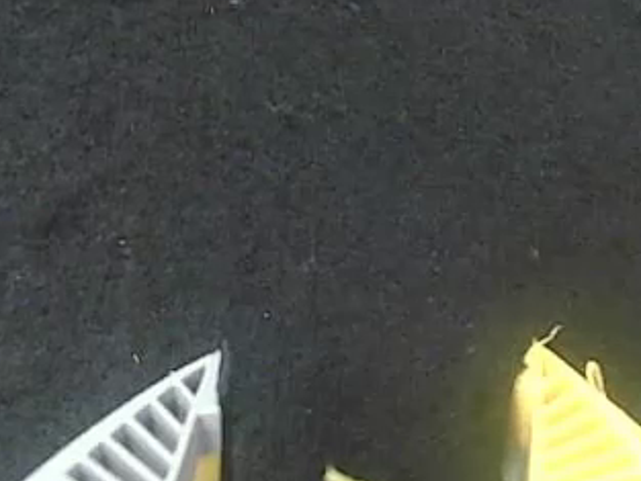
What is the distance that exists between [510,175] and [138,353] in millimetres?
91

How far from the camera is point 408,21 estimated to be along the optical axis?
22.2cm

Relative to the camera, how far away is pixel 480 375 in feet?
0.61

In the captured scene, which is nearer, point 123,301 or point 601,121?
point 123,301

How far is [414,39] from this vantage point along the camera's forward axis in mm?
220

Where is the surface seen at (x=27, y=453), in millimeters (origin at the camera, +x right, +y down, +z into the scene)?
(-51, 37, 164)

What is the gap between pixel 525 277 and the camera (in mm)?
198

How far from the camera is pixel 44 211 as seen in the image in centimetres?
18.4

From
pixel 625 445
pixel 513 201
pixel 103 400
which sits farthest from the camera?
pixel 513 201

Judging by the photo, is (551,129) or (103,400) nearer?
(103,400)

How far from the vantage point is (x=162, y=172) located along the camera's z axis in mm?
193

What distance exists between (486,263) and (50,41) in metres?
0.10

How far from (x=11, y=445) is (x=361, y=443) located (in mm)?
63

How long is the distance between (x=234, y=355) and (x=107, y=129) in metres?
0.06

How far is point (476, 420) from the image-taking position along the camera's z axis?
182 mm

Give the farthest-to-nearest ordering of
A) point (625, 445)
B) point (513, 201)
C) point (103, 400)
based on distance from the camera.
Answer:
point (513, 201)
point (103, 400)
point (625, 445)

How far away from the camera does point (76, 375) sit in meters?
0.17

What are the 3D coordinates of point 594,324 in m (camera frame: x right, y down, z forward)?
(0.058, 0.018, 0.195)

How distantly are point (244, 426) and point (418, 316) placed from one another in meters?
0.04

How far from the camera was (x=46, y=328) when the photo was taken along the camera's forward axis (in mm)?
174

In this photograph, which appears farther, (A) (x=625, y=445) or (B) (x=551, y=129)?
(B) (x=551, y=129)

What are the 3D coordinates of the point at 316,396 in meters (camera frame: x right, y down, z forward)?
(-0.001, 0.030, 0.179)

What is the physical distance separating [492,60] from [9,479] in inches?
5.52
